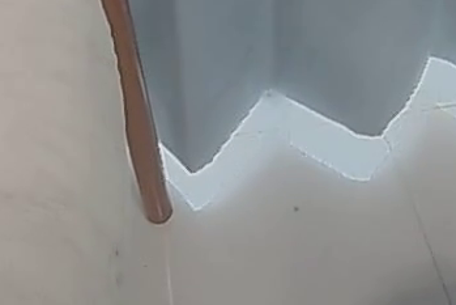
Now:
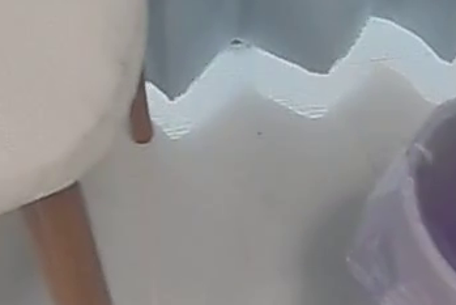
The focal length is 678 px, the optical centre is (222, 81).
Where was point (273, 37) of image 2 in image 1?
[315, 91]
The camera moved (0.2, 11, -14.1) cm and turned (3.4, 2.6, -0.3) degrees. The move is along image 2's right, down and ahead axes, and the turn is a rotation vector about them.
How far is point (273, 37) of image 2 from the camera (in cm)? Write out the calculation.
Same point in image 1: (315, 91)
Lens distortion: small
Corrected for the turn = (315, 91) rotated by (-3.4, -2.6, 0.3) degrees = (284, 132)
Parallax in y = 132 − 37 = 95 px
Pixels from centre = 132 − 81 = 51 px
Depth = (focal length × move down − pixels from centre × move ahead) ÷ parallax = (678 × 11 − 51 × (-14.1)) ÷ 95 = (7458 − (-719.1)) ÷ 95 = 8177.1 ÷ 95 = 86.1 cm
